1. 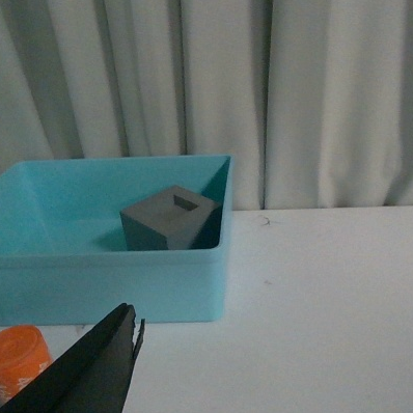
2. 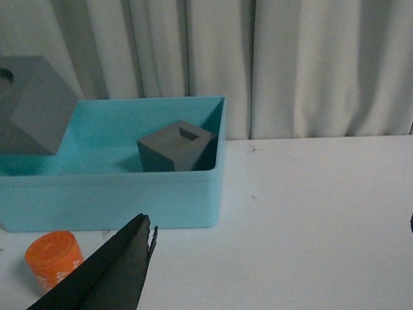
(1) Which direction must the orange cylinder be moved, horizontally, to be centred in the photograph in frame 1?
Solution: right
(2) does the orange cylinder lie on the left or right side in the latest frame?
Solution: left
